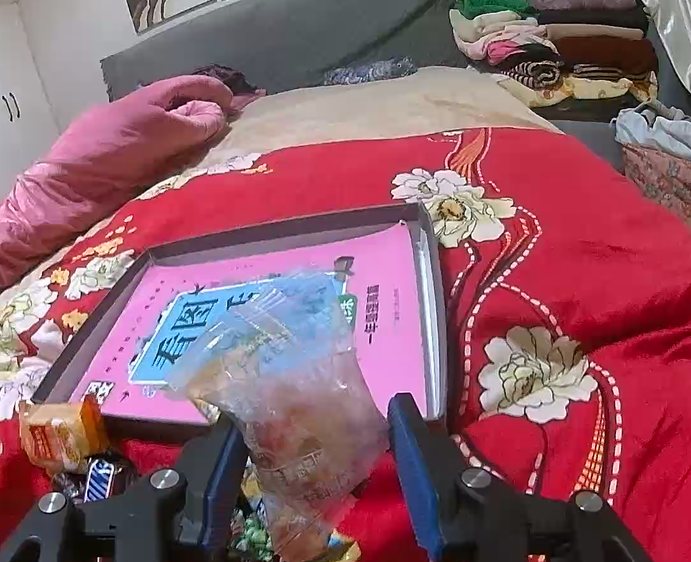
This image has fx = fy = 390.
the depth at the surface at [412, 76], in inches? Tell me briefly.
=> Depth: 58.0 inches.
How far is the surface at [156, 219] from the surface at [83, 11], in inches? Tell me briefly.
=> Approximately 102.6 inches.
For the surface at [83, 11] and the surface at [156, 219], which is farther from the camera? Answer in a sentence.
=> The surface at [83, 11] is further away.
